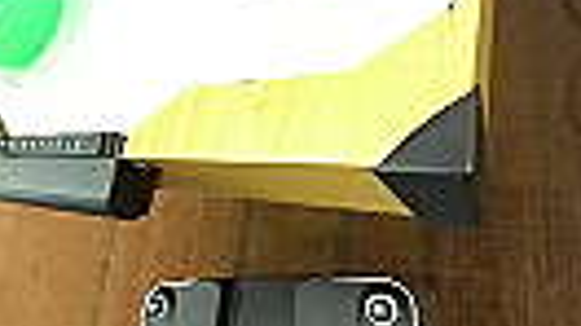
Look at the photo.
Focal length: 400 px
I need the actual distance from point (200, 15) to point (433, 244), not the on-screen one. Give it in inches. Tell me briefly. Point (200, 15) and point (433, 244) sit about 30.5 inches from each other.
I need the actual distance from point (257, 46) to point (503, 187), not the on-screen one. Give it in inches. Tell me briefly. Point (257, 46) and point (503, 187) sit about 30.9 inches from each other.
I need the actual distance from point (50, 134) to point (266, 323), not the on-screen one. Give it in inches. Tell me briefly. Point (50, 134) and point (266, 323) sit about 22.8 inches from each other.
Given point (358, 266) and point (266, 323), return the one farther from the camera. Tell me briefly. Seen from the camera, of point (358, 266) and point (266, 323) the further one is point (358, 266).
Can you tell how far point (200, 15) is from the camera? Give it in inches. Tell me briefly. Relative to the camera, point (200, 15) sits at a depth of 14.4 inches.
How far into the scene is point (503, 187), counting from the camera? Give it in inches. Tell me briefly. Point (503, 187) is at a depth of 35.4 inches.
Compute the depth of point (50, 134) in camera coordinates. Give it in inches. Tell me briefly. From the viewpoint of this photo, point (50, 134) is 16.2 inches away.
Given point (433, 244) and point (257, 46), return the one closer to the camera. Tell me briefly. Of the two, point (433, 244) and point (257, 46), the one nearest the camera is point (257, 46).
